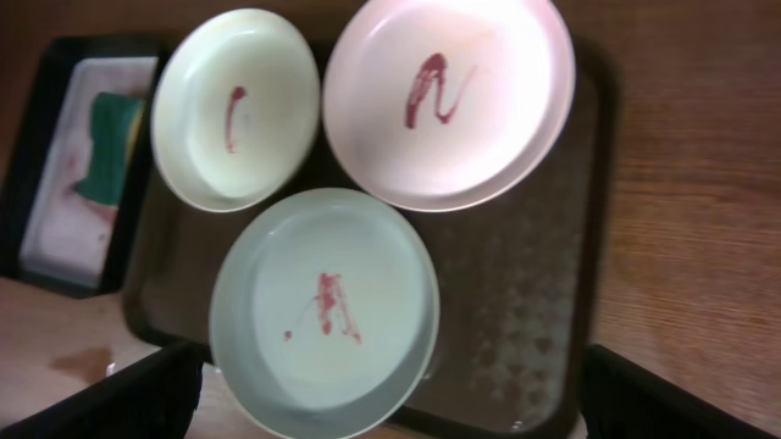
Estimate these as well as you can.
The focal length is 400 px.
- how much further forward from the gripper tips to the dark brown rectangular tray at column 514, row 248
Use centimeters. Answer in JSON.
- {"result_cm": 17.9}
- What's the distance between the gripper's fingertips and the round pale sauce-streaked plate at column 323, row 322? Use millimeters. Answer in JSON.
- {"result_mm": 225}
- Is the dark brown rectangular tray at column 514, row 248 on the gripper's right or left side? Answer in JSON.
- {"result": "right"}
